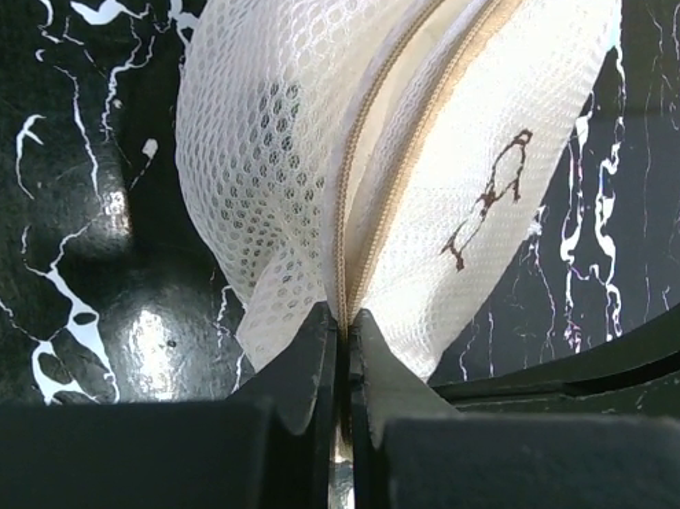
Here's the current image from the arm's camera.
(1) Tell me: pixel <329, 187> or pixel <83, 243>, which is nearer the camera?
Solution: Pixel <329, 187>.
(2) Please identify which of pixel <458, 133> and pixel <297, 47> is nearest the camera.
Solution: Pixel <297, 47>.
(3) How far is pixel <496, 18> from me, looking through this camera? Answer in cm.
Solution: 12cm.
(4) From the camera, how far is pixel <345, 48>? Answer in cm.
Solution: 13cm.
